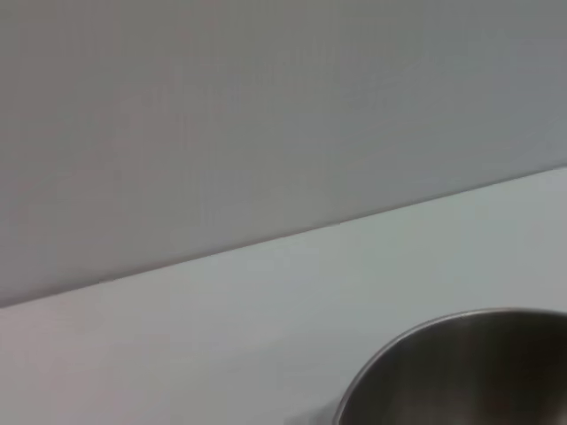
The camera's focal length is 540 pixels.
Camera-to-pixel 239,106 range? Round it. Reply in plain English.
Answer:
The z-distance from the camera to pixel 239,106 is 40 cm.
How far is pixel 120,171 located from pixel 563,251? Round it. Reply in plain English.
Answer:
The distance from pixel 120,171 to pixel 563,251 is 38 cm.
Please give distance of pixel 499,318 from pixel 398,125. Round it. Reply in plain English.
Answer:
The estimated distance from pixel 398,125 to pixel 499,318 is 21 cm.
